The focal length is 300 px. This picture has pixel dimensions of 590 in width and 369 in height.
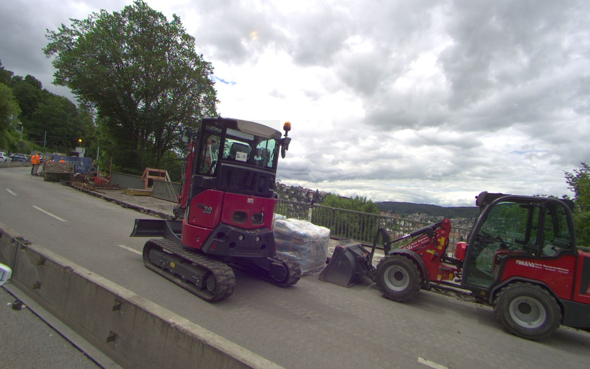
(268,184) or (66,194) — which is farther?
(66,194)

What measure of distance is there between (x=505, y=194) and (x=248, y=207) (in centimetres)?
398

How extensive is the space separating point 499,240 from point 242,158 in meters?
4.15

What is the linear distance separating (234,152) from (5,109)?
81.4m

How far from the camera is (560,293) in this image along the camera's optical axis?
4.33 m

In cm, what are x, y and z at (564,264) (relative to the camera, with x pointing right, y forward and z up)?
(382, 432, -99)

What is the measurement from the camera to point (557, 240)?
4738 millimetres

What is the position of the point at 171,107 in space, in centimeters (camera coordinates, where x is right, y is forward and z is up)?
(-922, 2245, 611)

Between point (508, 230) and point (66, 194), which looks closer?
point (508, 230)

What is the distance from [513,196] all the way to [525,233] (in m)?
0.57

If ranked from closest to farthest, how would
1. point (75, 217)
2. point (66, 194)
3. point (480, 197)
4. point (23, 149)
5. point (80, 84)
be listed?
point (480, 197), point (75, 217), point (66, 194), point (80, 84), point (23, 149)

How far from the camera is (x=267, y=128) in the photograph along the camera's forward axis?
15.0 ft

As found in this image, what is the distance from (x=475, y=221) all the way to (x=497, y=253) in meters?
0.62

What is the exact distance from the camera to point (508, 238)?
474cm

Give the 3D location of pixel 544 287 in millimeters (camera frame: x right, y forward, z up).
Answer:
(3745, 4571, -1374)

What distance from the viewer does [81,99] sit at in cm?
2418

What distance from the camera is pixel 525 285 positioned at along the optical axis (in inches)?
171

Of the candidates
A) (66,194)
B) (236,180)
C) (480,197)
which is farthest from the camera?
(66,194)

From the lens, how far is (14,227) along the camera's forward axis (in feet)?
21.7

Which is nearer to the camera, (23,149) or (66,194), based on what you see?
(66,194)

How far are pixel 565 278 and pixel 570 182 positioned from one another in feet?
56.7

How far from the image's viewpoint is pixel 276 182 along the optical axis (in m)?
4.77

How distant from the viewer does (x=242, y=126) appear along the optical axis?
4.32m
